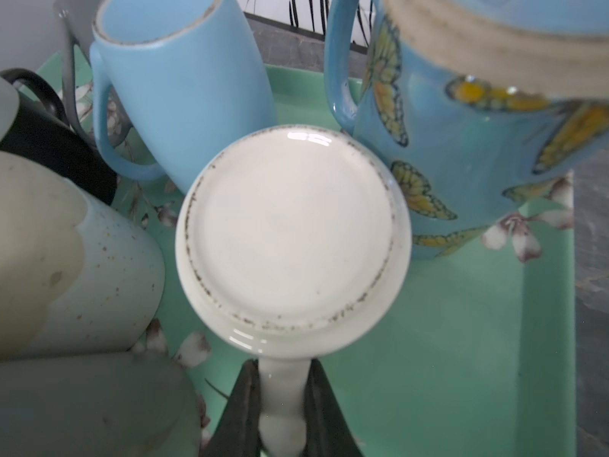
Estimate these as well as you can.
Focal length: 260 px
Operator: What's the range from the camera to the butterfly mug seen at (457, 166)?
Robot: 8.7 centimeters
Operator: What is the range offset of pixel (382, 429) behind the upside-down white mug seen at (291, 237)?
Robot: 4.8 centimeters
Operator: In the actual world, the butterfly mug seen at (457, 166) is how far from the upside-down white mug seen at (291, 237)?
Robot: 5.8 centimeters
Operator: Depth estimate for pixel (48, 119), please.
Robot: 14.9 centimeters
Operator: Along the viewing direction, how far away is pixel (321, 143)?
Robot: 9.3 centimeters
